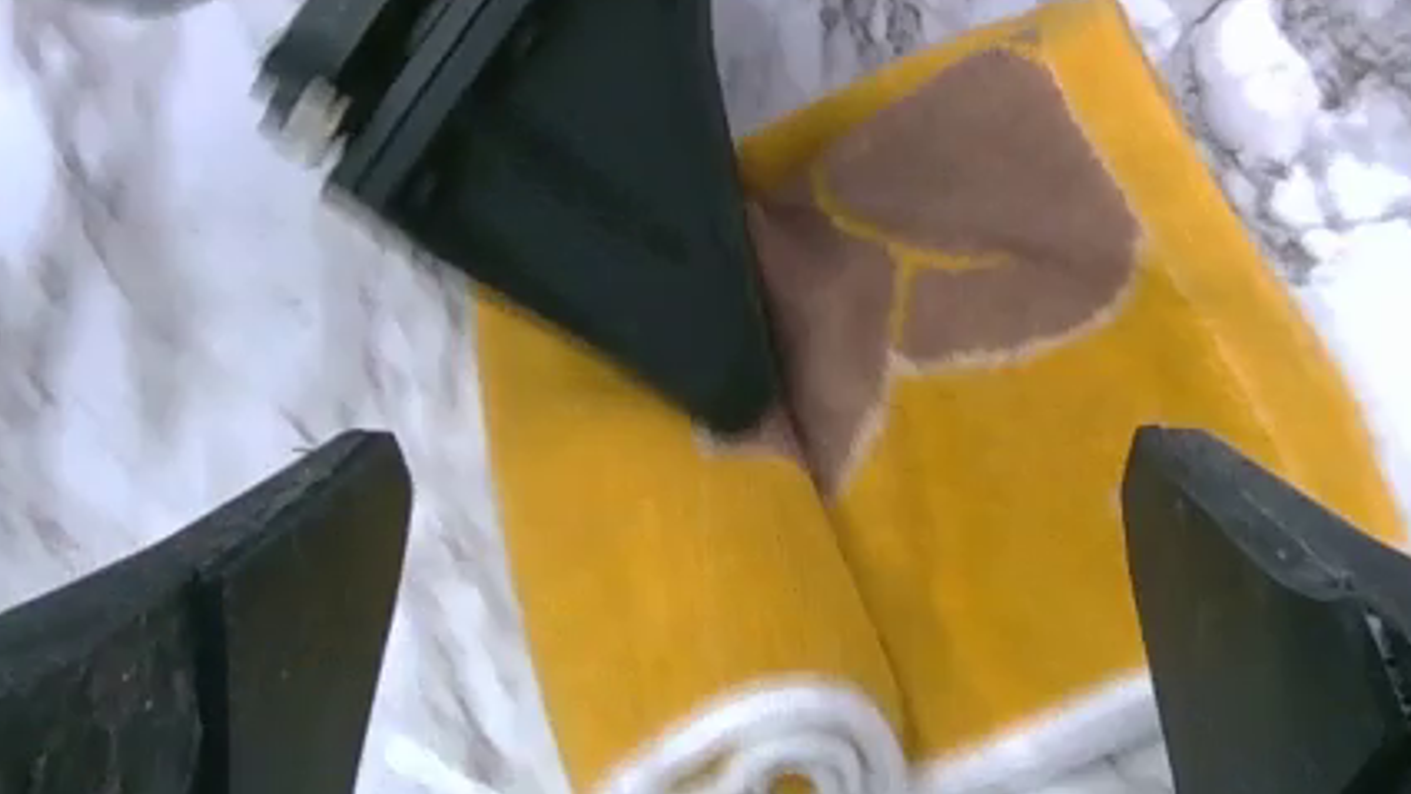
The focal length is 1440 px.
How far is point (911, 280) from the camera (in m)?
0.277
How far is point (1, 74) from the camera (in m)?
0.397
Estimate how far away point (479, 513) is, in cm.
30.5
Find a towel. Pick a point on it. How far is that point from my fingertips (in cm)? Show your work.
Where the fingertips would meet: pixel (768, 457), depth ≈ 14.9 cm
Towel: pixel (828, 609), depth ≈ 23.7 cm
Forward = object depth - fingertip depth = 23.7 - 14.9 = 8.8 cm
Right of the fingertips ≈ 0.6 cm
Down from the fingertips ≈ 3.6 cm
Straight-line distance = √(forward² + right² + down²) = √(8.8² + 0.6² + 3.6²) = 9.5 cm
